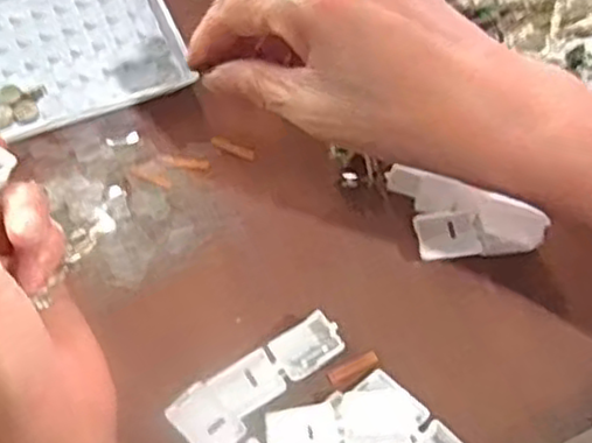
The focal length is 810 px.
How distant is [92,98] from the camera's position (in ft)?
1.254

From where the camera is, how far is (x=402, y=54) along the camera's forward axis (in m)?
0.275

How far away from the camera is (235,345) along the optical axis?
0.336 m

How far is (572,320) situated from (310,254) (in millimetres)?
119

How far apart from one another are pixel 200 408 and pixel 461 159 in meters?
0.138

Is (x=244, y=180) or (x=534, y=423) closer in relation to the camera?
(x=534, y=423)

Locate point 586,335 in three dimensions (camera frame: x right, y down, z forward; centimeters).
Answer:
(12.4, 4.9, 36.5)

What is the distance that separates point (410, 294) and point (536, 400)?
0.065 metres

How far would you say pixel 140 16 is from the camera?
409mm

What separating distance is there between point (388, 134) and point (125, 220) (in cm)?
13.2

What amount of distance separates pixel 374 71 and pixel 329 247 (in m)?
0.103

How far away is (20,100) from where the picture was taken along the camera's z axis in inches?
14.72

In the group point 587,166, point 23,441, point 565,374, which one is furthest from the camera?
point 565,374

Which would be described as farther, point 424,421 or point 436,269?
point 436,269

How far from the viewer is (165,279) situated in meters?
0.348

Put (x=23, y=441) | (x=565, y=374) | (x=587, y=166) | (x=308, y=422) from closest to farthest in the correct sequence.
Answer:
(x=23, y=441), (x=587, y=166), (x=308, y=422), (x=565, y=374)

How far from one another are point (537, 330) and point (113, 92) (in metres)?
0.220

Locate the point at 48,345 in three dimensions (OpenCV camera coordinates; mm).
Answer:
(-78, 40, 252)

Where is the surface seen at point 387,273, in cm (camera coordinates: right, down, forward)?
(3.8, 2.2, 35.4)

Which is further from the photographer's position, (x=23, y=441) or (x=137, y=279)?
(x=137, y=279)

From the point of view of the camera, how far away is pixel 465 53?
0.280 meters

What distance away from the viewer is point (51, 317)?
0.278 metres

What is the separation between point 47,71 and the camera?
1.271ft
